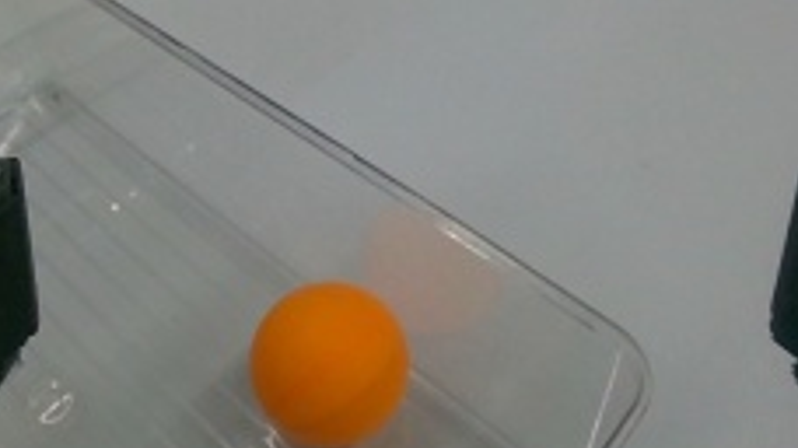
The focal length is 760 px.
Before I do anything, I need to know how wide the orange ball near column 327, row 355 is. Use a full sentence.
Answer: The orange ball near column 327, row 355 has a width of 1.5 inches.
